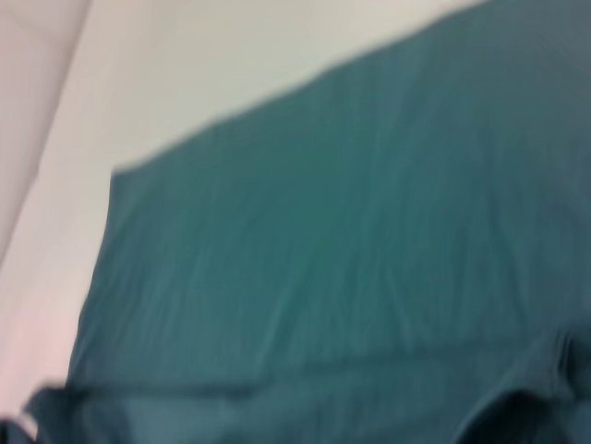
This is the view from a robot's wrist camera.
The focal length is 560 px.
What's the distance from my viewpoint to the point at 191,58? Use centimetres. Approx. 64.8 centimetres.
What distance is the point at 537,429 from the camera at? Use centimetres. Approx. 26.4 centimetres.
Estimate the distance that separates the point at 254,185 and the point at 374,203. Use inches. Approx. 5.4 inches.
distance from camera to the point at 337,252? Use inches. Approx. 15.2 inches.
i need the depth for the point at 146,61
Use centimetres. Approx. 73.7 centimetres.
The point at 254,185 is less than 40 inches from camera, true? Yes.
